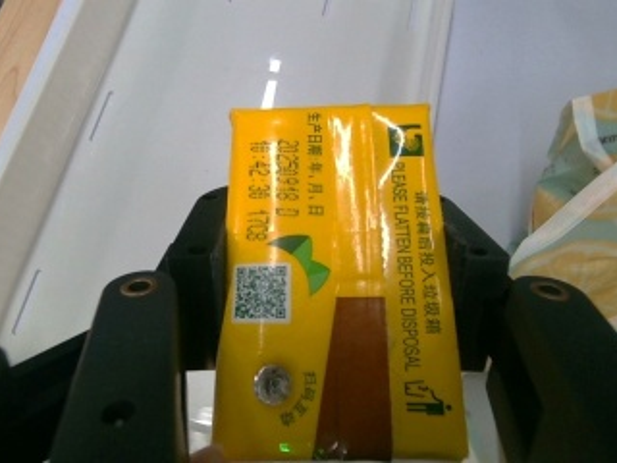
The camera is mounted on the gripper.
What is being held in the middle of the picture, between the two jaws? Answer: It is a carton with printed text on it.
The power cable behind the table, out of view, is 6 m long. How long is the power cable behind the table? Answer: The power cable is 6 m long.
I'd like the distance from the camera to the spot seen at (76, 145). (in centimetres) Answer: 24.3 centimeters
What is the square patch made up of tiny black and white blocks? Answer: It is a QR code.
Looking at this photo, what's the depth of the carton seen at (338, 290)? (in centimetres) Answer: 8.6 centimeters
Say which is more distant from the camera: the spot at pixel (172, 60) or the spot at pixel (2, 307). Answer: the spot at pixel (172, 60)
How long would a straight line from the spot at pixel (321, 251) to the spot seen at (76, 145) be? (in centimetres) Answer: 21.6 centimeters
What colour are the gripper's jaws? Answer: The gripper's jaws are black.
